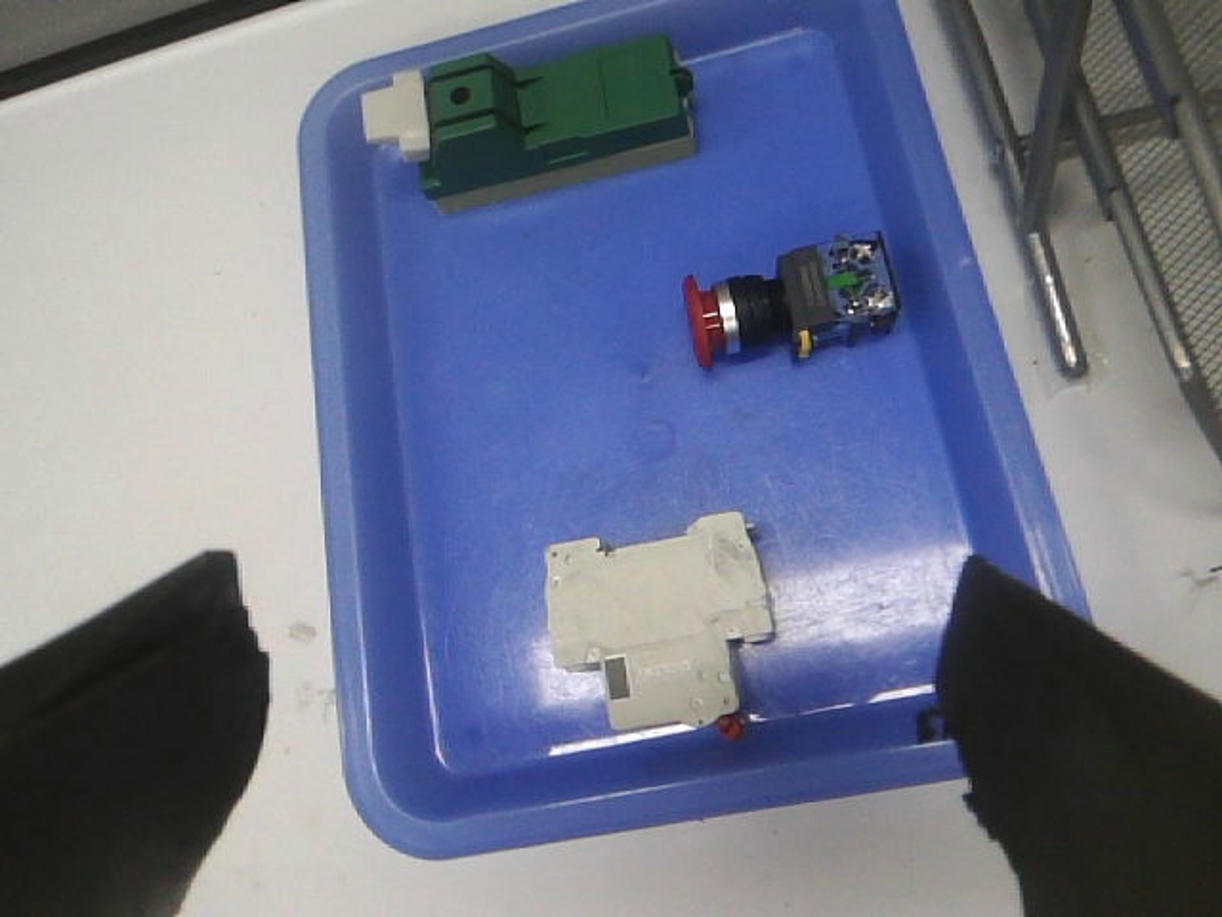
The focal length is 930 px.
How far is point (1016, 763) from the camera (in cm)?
8.6
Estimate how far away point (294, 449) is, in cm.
40.7
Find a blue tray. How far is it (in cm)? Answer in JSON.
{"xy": [516, 400], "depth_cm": 38.7}
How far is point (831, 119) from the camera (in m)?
0.391
